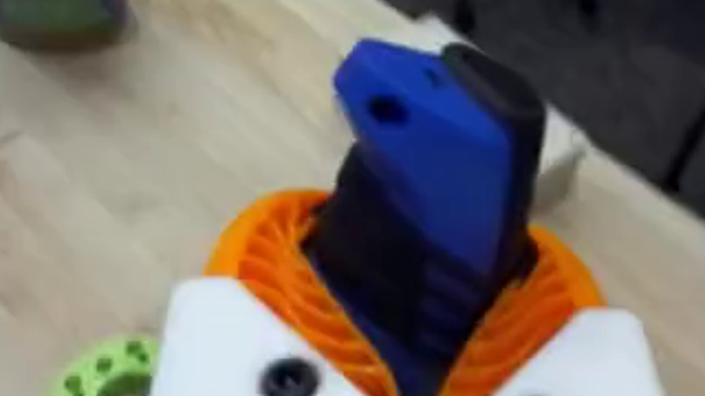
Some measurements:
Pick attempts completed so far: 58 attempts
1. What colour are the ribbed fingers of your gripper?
Orange
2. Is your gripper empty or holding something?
Your gripper is holding something between its fingers.
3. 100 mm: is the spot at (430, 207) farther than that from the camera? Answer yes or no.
yes
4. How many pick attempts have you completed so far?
I have completed 58 pick attempts so far.
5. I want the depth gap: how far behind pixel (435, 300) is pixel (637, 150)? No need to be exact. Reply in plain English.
Along the optical axis, pixel (637, 150) lies beyond pixel (435, 300) by 1940 mm.
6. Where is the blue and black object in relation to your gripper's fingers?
The blue and black object is between your gripper's two fingers.
